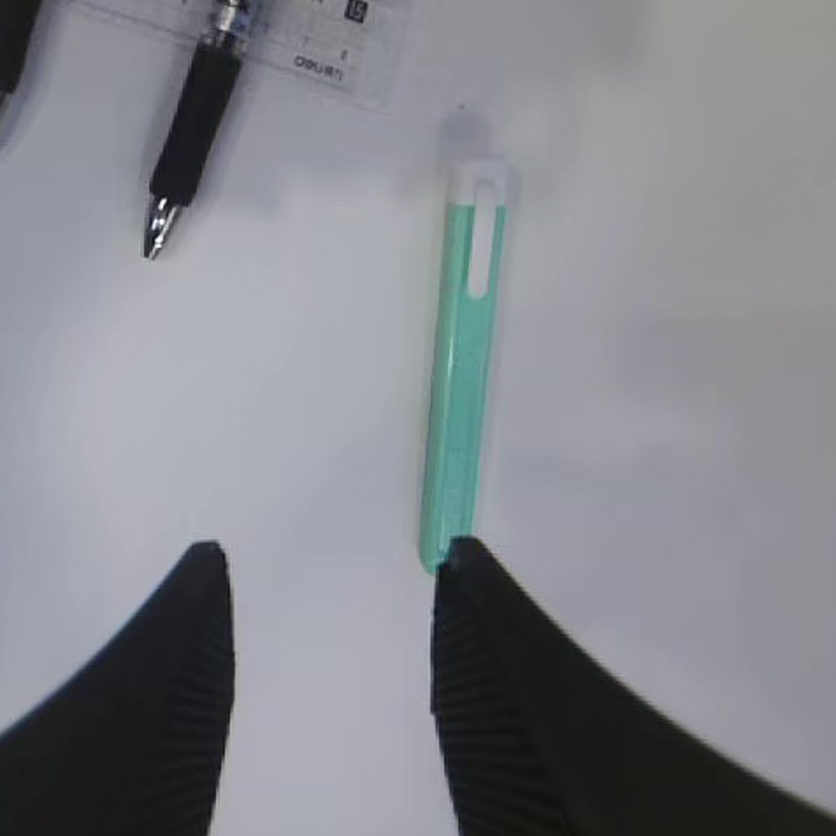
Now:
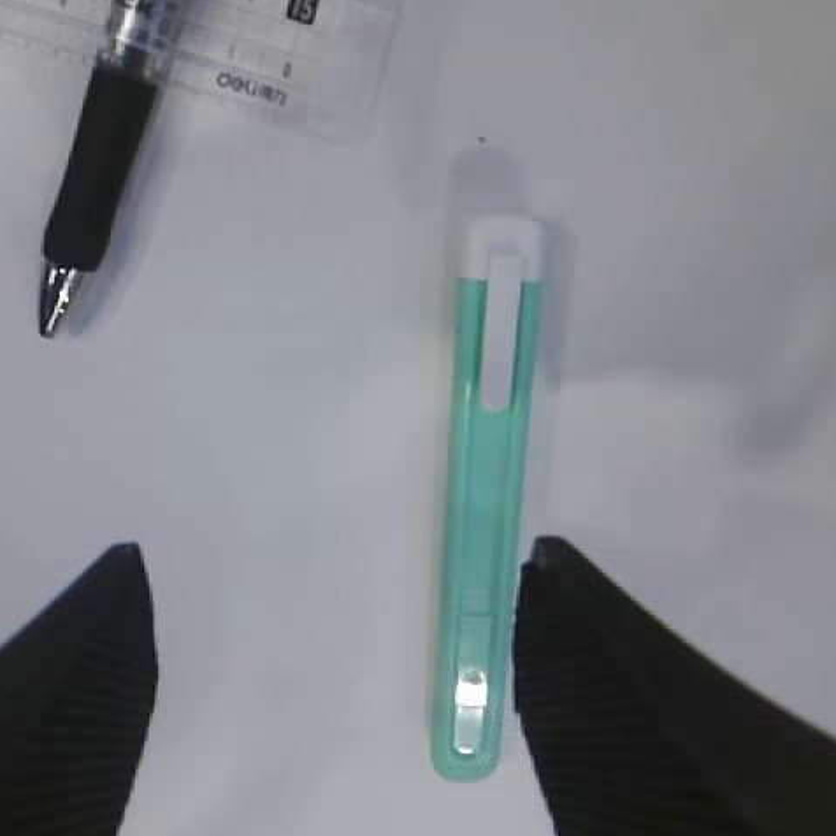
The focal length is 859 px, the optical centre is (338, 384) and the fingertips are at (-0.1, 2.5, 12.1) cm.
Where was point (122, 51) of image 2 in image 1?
[223, 37]
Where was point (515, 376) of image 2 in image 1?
[490, 273]
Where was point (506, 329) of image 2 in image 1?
[486, 240]
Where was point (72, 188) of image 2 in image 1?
[175, 140]
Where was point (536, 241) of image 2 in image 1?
[505, 176]
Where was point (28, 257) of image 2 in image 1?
[133, 195]
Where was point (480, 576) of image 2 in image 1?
[460, 424]
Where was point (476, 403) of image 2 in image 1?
[463, 293]
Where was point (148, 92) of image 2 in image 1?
[235, 66]
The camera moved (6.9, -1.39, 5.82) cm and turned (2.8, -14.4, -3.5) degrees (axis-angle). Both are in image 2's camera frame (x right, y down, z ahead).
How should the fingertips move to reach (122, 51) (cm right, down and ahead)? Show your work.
In image 1: (223, 37)
Lens distortion: small
Corrected for the turn = (223, 37) rotated by (-2.8, 14.4, 3.5) degrees = (460, 85)
Parallax in x = 460 - 122 = 338 px
Pixels from centre = 460 - 338 = 122 px
Depth = (focal length * move right - pixels from centre * move ahead) / parallax = (859 * 6.9 - 122 * 5.82) / 338 = (5927.1 - 710.04) / 338 = 5217.06 / 338 = 15.4 cm
Right of the camera = (x - centre x) * depth / focal length = (122 - 338) * 15.4 / 859 = -3.9 cm
Down from the camera = (y - centre y) * depth / focal length = (51 - 384) * 15.4 / 859 = -6.0 cm
From the fingertips = (right, down, depth) - fingertips = (-3.9, -6.0, 15.4) - (-0.1, 2.5, 12.1) = (-3.8, -8.5, 3.3) cm
If I closed now, would that point be between the fingertips? no
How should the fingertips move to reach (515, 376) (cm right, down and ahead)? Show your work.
In image 1: (490, 273)
Lens distortion: small
Corrected for the turn = (490, 273) rotated by (-2.8, 14.4, 3.5) degrees = (733, 325)
Parallax in x = 733 - 515 = 218 px
Pixels from centre = 733 - 338 = 395 px
Depth = (focal length * move right - pixels from centre * move ahead) / parallax = (859 * 6.9 - 395 * 5.82) / 218 = (5927.1 - 2298.9) / 218 = 3628.2 / 218 = 16.6 cm
Right of the camera = (x - centre x) * depth / focal length = (515 - 338) * 16.6 / 859 = 3.4 cm
Down from the camera = (y - centre y) * depth / focal length = (376 - 384) * 16.6 / 859 = -0.2 cm
From the fingertips = (right, down, depth) - fingertips = (3.4, -0.2, 16.6) - (-0.1, 2.5, 12.1) = (3.5, -2.7, 4.5) cm
If I closed now, would that point be between the fingertips? no
